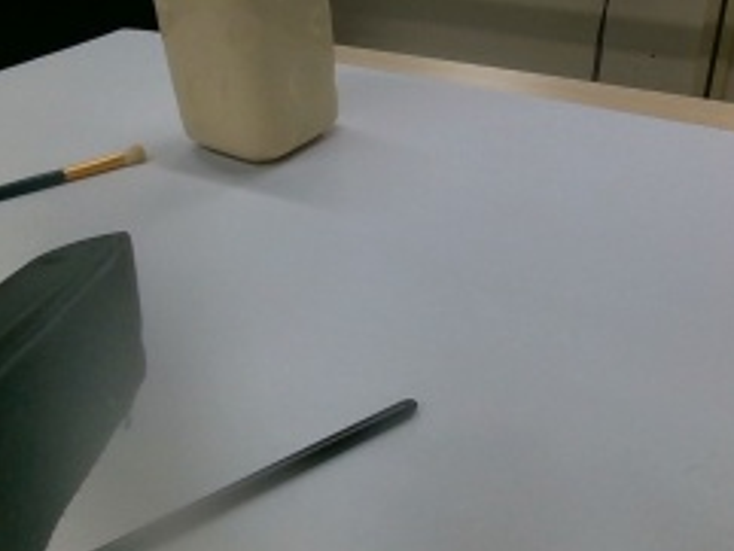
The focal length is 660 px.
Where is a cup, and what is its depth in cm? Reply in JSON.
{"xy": [239, 1], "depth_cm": 34.9}
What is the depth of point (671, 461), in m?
0.21
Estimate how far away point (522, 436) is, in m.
0.22
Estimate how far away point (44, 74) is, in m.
0.58
